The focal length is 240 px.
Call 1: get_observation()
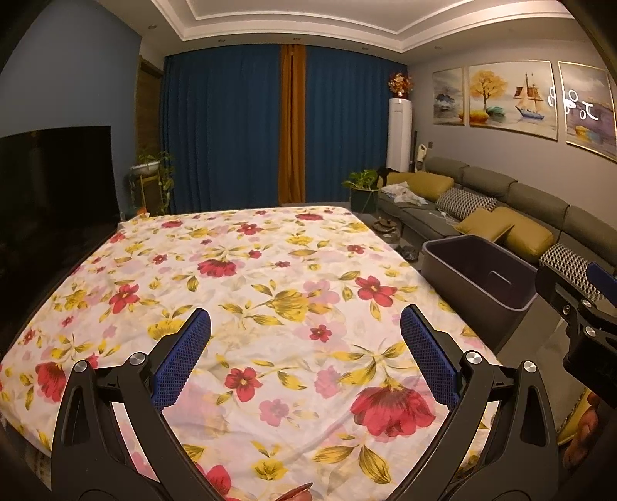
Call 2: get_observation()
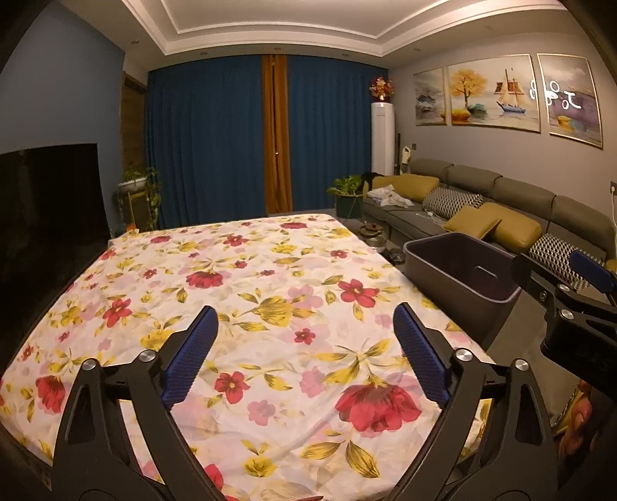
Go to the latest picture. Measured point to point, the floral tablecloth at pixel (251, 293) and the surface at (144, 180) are 205cm apart.
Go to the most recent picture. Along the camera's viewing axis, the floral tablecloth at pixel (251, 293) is 38cm out.
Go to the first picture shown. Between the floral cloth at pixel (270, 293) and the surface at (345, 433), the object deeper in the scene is the floral cloth at pixel (270, 293).
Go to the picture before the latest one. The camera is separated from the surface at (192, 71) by 224cm.
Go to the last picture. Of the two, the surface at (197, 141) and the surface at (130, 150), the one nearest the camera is the surface at (130, 150).
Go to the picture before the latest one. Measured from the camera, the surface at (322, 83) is 268cm away.
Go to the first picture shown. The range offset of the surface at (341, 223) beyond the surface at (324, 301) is 31cm.
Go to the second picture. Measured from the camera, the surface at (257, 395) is 20cm away.
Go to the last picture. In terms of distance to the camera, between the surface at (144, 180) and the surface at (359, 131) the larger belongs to the surface at (359, 131).
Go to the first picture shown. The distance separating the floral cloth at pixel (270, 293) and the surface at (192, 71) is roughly 340cm.
